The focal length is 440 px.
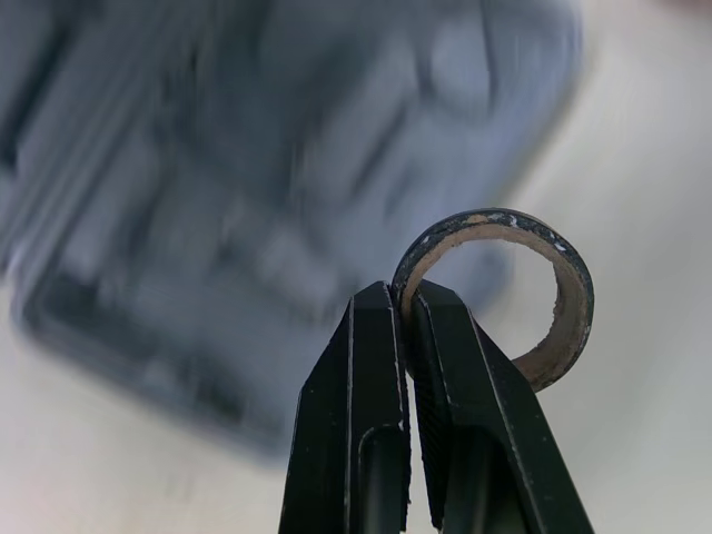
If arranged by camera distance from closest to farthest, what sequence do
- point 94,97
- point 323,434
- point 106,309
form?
1. point 323,434
2. point 94,97
3. point 106,309

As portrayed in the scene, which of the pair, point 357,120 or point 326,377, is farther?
point 357,120

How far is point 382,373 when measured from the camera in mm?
64

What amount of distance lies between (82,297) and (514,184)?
16.0 centimetres

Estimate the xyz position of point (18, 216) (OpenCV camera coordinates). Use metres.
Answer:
(-0.113, -0.017, 0.143)

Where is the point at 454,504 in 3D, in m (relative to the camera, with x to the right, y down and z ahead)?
(0.013, 0.033, 0.060)

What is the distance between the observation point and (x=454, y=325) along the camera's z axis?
73 millimetres

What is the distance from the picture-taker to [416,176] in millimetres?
154

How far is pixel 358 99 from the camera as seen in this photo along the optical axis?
147 millimetres

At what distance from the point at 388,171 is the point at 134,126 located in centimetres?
8.5

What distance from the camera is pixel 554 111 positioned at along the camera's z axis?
0.505 feet

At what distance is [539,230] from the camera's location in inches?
2.93

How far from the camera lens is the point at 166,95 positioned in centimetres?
13.8

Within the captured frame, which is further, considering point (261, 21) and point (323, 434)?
point (261, 21)

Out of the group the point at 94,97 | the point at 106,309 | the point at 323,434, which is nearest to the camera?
the point at 323,434

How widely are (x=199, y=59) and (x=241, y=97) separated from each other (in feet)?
0.055

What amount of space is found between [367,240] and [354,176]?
2.3 cm

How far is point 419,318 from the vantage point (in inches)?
3.04

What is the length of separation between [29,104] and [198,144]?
52 millimetres

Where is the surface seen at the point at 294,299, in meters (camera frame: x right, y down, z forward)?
(-0.023, 0.012, 0.159)

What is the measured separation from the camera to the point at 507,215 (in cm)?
7.4

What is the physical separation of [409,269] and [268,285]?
8.8 cm
